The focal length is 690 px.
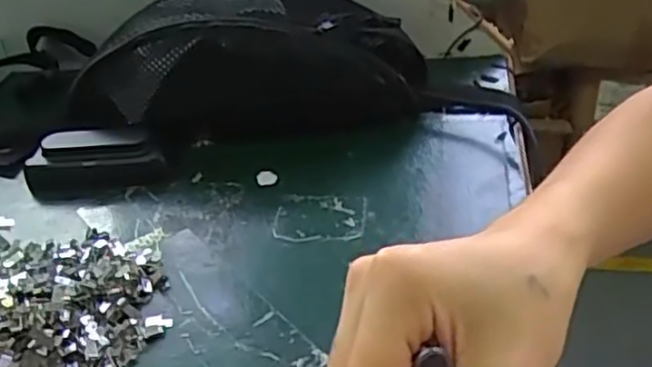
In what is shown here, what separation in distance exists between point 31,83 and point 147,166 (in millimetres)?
210

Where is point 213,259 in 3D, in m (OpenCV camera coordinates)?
(-0.068, 0.046, 0.411)

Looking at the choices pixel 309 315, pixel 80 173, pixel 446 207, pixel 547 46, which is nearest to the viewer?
pixel 309 315

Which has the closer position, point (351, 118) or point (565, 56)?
point (351, 118)

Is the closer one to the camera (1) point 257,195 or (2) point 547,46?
(1) point 257,195

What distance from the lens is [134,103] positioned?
0.502 metres

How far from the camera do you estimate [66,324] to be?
35.3cm

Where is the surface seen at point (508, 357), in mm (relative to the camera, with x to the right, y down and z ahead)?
(60, 57, 234)

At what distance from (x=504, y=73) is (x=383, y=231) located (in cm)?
21.7

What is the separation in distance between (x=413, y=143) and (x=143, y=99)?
20.1 centimetres

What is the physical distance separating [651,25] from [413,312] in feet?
4.184

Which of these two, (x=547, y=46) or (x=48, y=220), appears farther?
(x=547, y=46)

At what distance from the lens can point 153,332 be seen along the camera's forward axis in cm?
36.2

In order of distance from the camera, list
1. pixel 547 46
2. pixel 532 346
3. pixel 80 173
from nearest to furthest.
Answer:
pixel 532 346 → pixel 80 173 → pixel 547 46

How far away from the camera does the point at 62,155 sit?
0.487 m

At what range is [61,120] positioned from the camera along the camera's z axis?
50.6cm

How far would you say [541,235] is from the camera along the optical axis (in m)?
0.270

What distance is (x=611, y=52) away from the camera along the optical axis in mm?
1348

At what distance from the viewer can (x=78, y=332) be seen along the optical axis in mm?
352

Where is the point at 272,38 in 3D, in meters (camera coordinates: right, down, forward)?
(-0.038, -0.103, 0.488)

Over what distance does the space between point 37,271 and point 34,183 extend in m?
0.122

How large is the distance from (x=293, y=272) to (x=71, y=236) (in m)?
0.152

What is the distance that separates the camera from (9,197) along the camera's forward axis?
0.486m
